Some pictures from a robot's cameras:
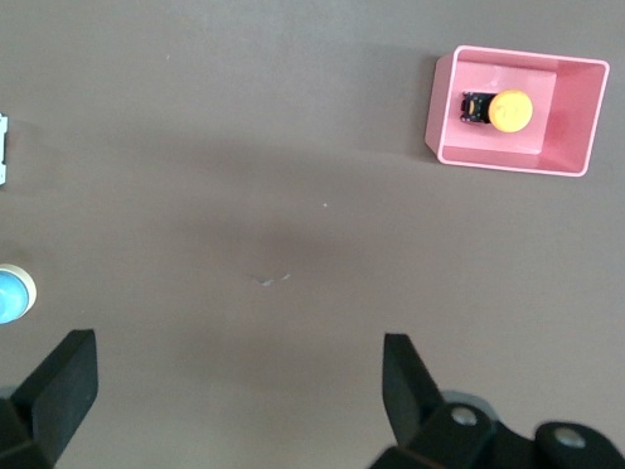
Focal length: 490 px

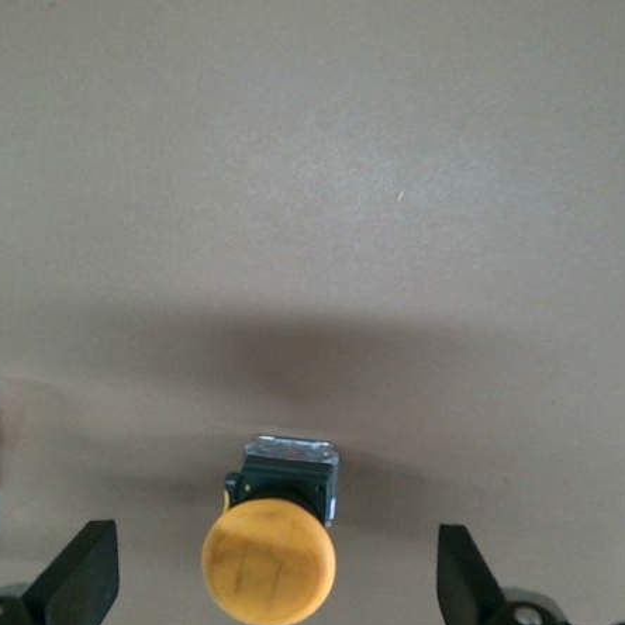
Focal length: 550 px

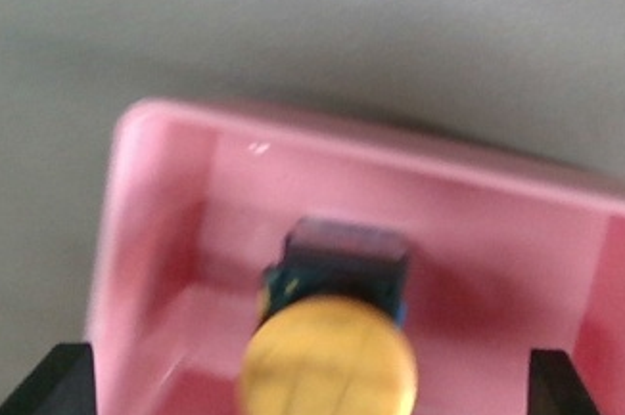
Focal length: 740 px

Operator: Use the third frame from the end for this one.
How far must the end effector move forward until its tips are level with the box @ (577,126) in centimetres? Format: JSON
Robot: {"estimate_cm": 31.6}
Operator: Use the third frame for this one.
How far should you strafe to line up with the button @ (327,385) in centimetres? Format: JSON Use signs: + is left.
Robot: {"left_cm": -0.2}
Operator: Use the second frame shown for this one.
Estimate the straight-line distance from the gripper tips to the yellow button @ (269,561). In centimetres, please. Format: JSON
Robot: {"estimate_cm": 1.0}
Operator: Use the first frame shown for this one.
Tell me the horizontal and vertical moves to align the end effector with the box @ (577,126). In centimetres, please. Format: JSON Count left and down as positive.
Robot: {"left_cm": -30.8, "down_cm": -6.4}
